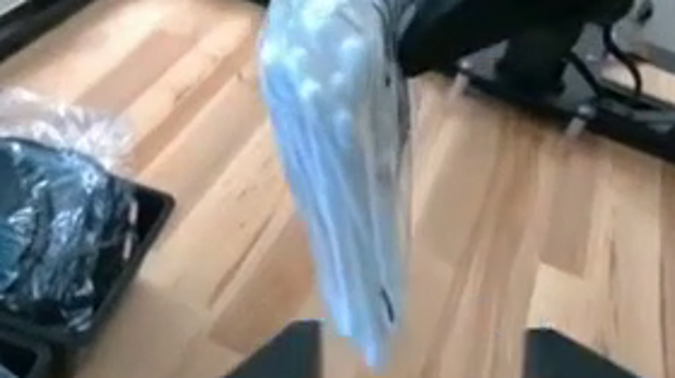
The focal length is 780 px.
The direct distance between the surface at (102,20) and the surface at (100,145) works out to 27.8 centimetres.
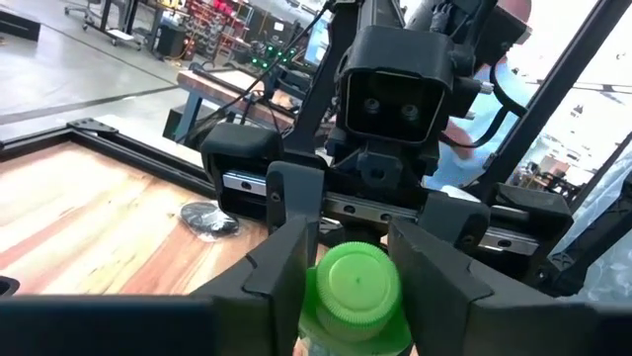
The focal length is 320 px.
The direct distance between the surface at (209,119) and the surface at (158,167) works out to 156.3 centimetres.
